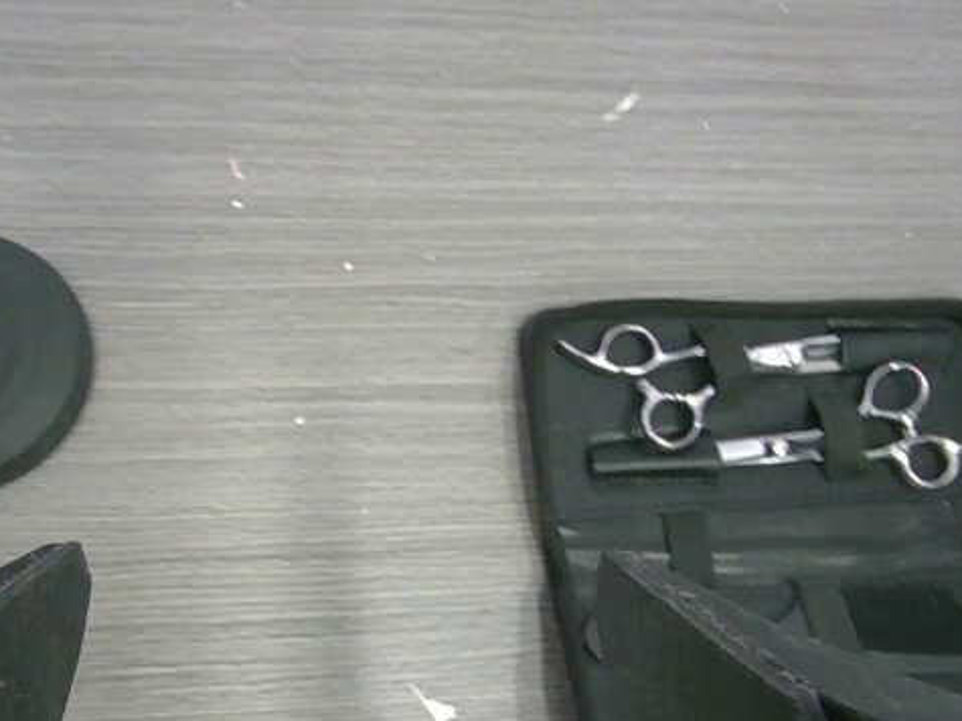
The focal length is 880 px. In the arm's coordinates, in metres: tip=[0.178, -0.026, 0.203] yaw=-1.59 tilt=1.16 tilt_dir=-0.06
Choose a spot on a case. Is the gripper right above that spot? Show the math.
Case: pixel (894, 570)
Spot straight below the gripper: (295, 648)
Gap right in the picture ≈ 0.245 m
Gap up in the picture ≈ 0.033 m
Picture right, in the arm's axes = (cos(yaw), sin(yaw)) = (cos(-1.59), sin(-1.59)) = (-0.019, -1.000)
Picture up, in the arm's axes = (-sin(yaw), cos(yaw)) = (1.000, -0.019)
Move = gap right × picture right + gap up × picture up = 0.245 × (-0.019, -1.000) + 0.033 × (1.000, -0.019) = (0.028, -0.246) m
Goal = tip + move = (0.178, -0.026) + (0.028, -0.246) = (0.206, -0.272) m
Length of the move = √(0.028² + (-0.246)²) = 0.248 m
Lined up (within 0.02 m)? 0.248 ≥ 0.02, so no
